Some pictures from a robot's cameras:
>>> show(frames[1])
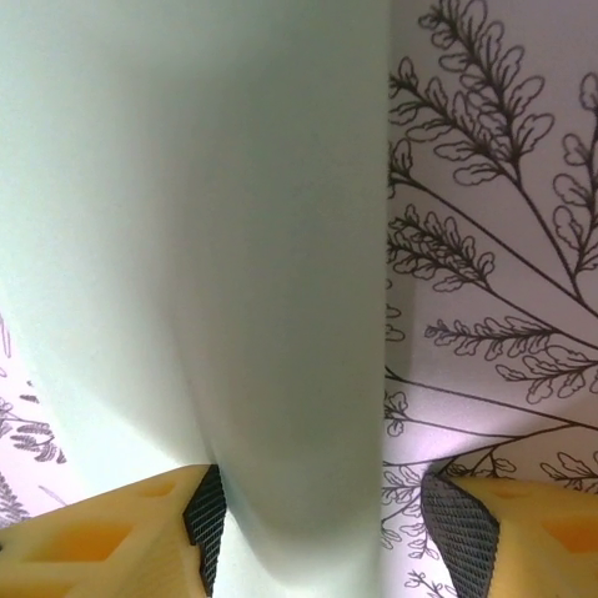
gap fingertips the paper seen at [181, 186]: 6.1 cm
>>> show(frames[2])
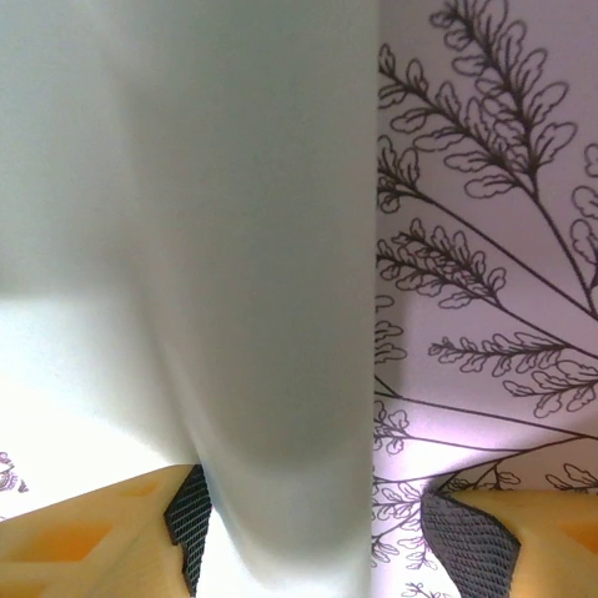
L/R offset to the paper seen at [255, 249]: left: 1.1 cm
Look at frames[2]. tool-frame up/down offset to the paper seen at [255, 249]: up: 5.1 cm
